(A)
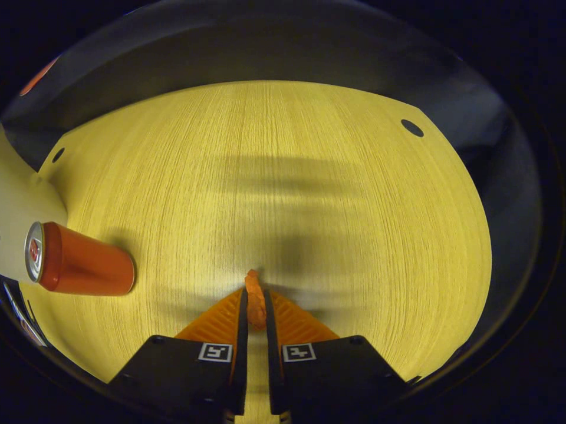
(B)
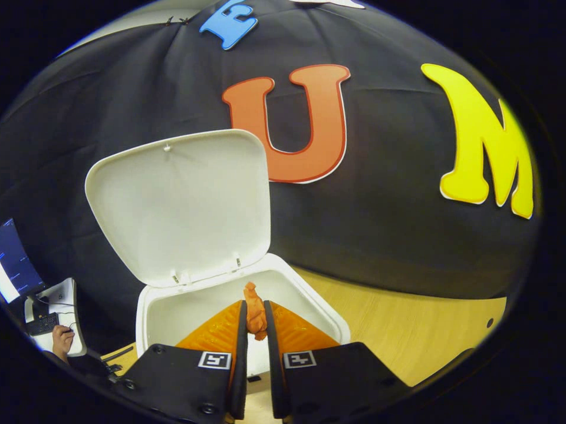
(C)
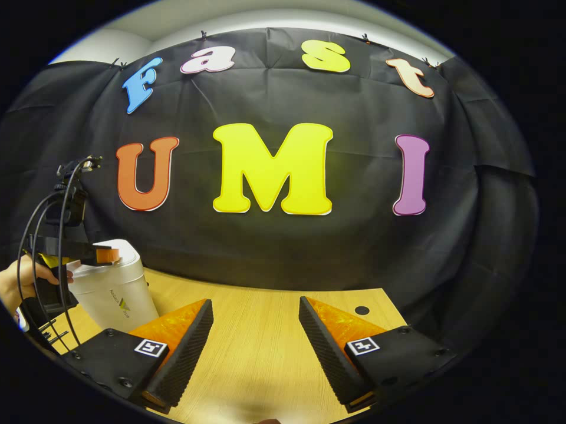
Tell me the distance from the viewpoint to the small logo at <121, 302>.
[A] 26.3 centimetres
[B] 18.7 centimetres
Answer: A
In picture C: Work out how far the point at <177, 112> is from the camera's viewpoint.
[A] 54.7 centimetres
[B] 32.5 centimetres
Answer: A
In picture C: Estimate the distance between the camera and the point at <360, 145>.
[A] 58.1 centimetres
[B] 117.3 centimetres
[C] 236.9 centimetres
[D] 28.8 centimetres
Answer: A
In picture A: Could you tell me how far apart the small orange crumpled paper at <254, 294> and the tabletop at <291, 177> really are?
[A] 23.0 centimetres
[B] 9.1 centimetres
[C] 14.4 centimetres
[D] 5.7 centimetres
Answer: C
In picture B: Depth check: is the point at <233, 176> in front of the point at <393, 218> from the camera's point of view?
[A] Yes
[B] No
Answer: A
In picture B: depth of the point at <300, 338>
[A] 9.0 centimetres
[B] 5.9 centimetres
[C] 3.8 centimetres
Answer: A
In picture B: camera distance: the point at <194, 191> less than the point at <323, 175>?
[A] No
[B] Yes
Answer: B
